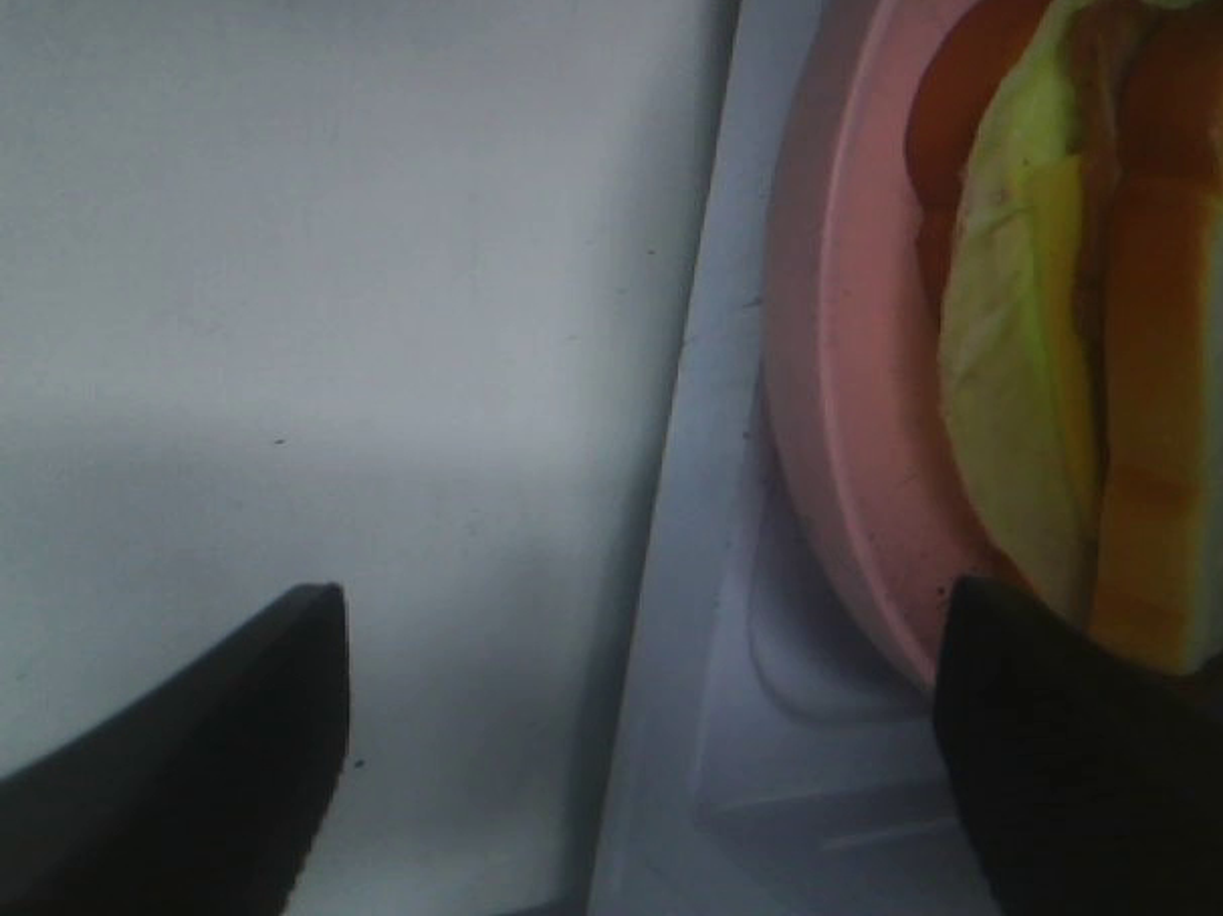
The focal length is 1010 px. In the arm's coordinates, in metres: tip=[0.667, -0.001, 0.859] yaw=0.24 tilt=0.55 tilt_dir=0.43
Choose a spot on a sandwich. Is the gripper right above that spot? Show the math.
Sandwich: at (1088, 313)
Going straight down, the gripper lands at: (362, 424)
Gap right in the image ≈ 0.125 m
Gap up in the image ≈ 0.025 m
Image right, in the arm's axes = (cos(yaw), sin(yaw)) = (cos(0.24), sin(0.24)) = (0.971, 0.238)
Image up, in the arm's axes = (-sin(yaw), cos(yaw)) = (-0.238, 0.971)
Move = gap right × image right + gap up × image up = 0.125 × (0.971, 0.238) + 0.025 × (-0.238, 0.971) = (0.115, 0.054) m
Target = tip + move = (0.667, -0.001) + (0.115, 0.054) = (0.782, 0.053) m
Distance to move = √(0.115² + 0.054²) = 0.127 m
Lined up (within 0.02 m)? 0.127 ≥ 0.02, so no
